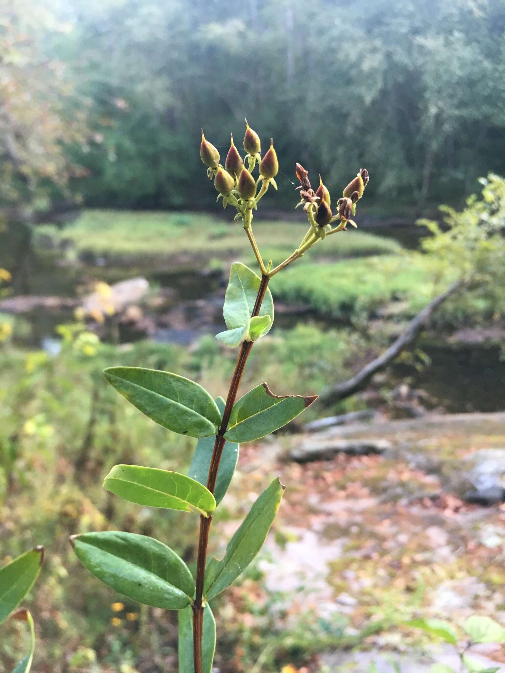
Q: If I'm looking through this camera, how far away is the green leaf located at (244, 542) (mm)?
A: Roughly 205 millimetres.
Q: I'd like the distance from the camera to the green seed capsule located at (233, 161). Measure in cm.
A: 19.6 centimetres, roughly.
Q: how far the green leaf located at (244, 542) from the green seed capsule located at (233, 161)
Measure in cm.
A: ~13.1 centimetres
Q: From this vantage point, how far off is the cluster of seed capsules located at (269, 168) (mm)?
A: I'd say 203 millimetres.
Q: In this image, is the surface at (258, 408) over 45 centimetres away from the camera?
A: Nope
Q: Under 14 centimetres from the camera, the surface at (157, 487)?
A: Nope
